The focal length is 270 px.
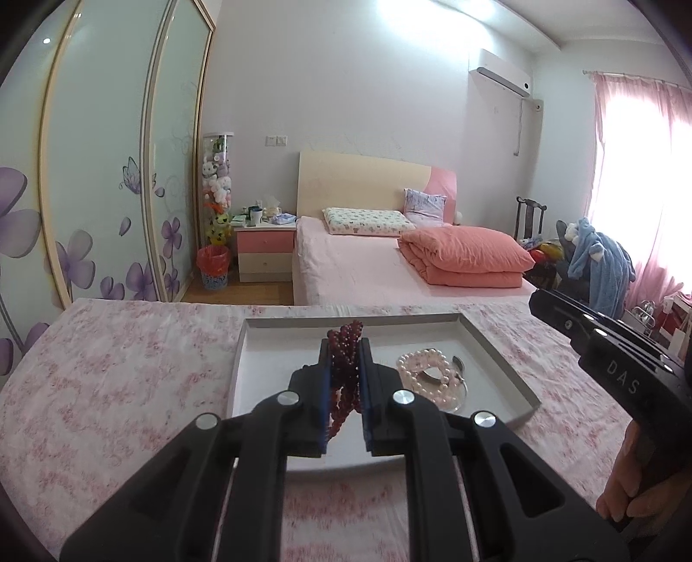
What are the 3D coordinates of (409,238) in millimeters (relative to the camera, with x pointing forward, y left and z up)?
(1540, -383, 258)

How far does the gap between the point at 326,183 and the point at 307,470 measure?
84.18 inches

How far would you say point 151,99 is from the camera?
861 millimetres

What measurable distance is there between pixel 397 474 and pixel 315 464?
74mm

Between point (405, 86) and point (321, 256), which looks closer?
point (321, 256)

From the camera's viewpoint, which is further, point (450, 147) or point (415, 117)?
point (450, 147)

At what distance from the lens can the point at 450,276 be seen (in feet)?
4.113

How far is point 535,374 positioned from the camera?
0.307m

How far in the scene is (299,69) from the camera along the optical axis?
64.89 inches

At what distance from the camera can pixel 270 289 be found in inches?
76.87

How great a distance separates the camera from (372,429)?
0.068m

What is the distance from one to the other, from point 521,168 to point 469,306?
3.016 metres

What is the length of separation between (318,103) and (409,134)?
85.6cm

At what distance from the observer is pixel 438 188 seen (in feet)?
7.405

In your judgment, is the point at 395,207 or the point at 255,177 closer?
the point at 255,177

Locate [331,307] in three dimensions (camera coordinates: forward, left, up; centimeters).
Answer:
(44.2, 2.2, -4.2)

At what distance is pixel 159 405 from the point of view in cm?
21.2

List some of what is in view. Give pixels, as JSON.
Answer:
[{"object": "bright metal bangle", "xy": [457, 366]}]
